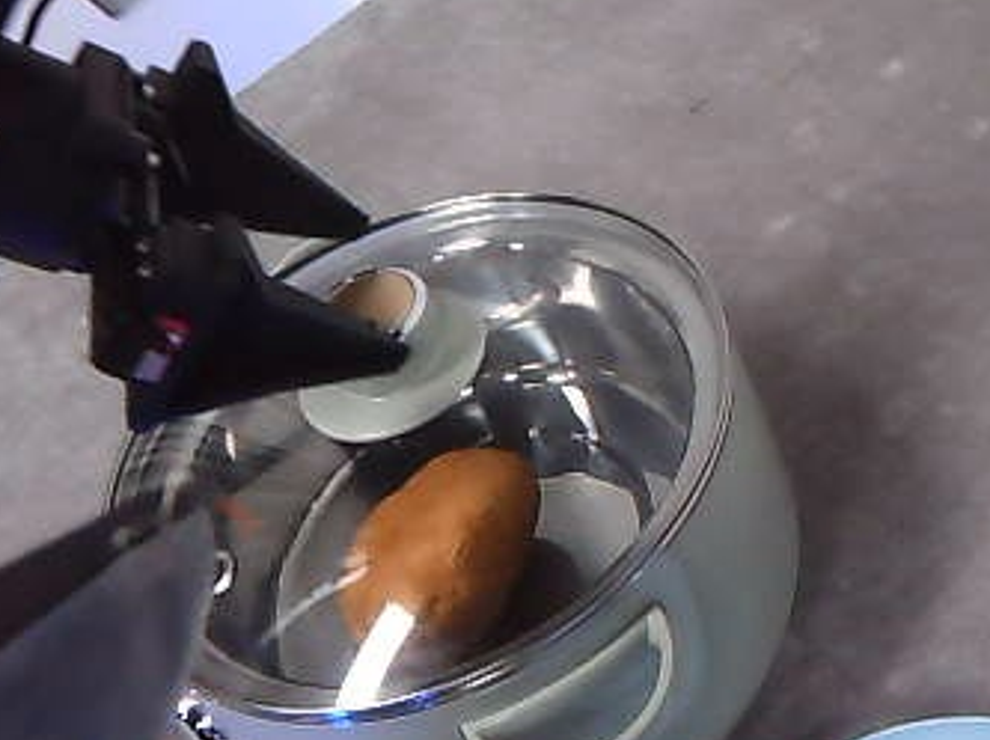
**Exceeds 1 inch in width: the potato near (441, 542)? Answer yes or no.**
Yes.

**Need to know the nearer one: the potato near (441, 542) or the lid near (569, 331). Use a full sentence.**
Looking at the potato near (441, 542) and the lid near (569, 331), the camera sits closer to the potato.

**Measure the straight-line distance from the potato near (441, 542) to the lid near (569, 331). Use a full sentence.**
A string stretched from the potato near (441, 542) to the lid near (569, 331) would measure 4.7 inches.

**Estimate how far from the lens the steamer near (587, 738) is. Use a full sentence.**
Judging by eye, the steamer near (587, 738) is 17.1 inches from the camera.

